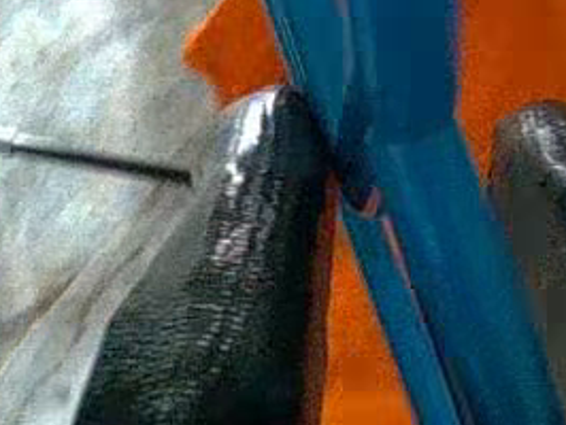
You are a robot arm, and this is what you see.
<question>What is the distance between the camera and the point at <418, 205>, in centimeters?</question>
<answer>Roughly 7.2 cm from the viewpoint.</answer>
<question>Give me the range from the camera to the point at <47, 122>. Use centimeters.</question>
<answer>I'd say 87.7 cm.</answer>
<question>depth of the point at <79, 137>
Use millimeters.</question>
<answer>Approximately 878 mm.</answer>
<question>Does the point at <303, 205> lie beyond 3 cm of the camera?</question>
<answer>Yes.</answer>
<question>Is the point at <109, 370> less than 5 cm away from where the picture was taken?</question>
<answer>No.</answer>
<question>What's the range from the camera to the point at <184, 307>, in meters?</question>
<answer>The camera is 0.065 m from the point at <184, 307>.</answer>
